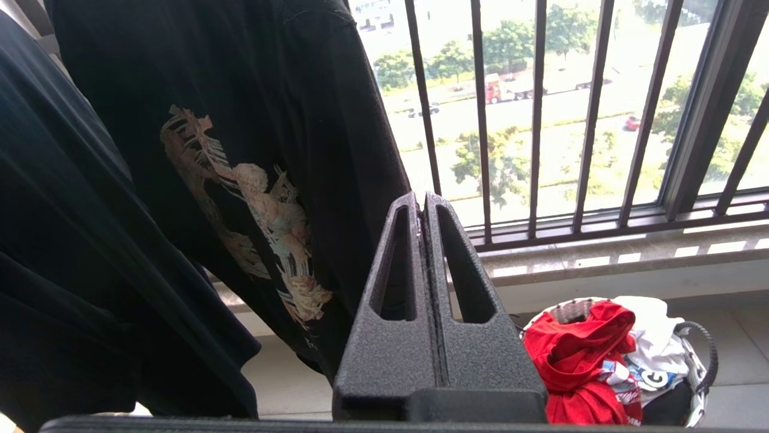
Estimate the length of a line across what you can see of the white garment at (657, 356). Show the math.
Actual span ≈ 20.9 cm
Endpoints: (645, 297), (665, 392)
Span in pixels = √((665 - 645)² + (392 - 297)²) = 97 px
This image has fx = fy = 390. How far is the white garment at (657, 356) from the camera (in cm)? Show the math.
Depth = focal length · actual span / span in pixels = 390 · 20.9 / 97 = 84.0 cm
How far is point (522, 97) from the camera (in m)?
0.907
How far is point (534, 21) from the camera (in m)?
0.791
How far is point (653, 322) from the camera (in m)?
0.857
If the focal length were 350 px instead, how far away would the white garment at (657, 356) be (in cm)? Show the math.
Depth = focal length · actual span / span in pixels = 350 · 20.9 / 97 = 75.4 cm
